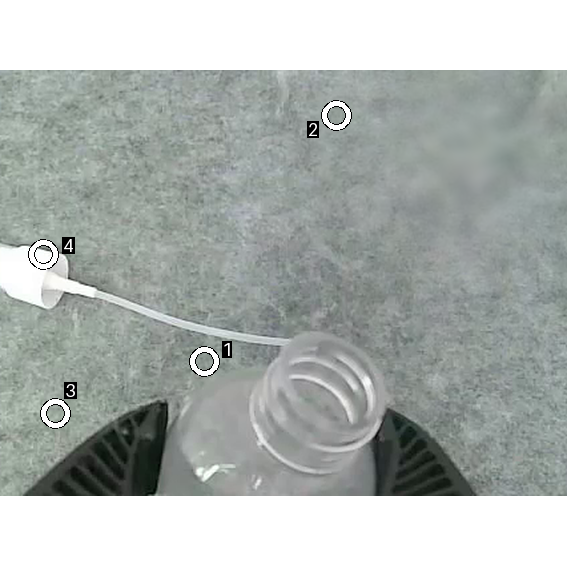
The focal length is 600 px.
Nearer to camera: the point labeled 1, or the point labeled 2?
The point labeled 1.

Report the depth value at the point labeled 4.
~25.4 centimeters.

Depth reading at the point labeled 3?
~24.4 centimeters.

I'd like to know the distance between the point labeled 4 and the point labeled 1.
~8.3 centimeters.

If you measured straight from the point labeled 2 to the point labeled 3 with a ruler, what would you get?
~21.5 centimeters.

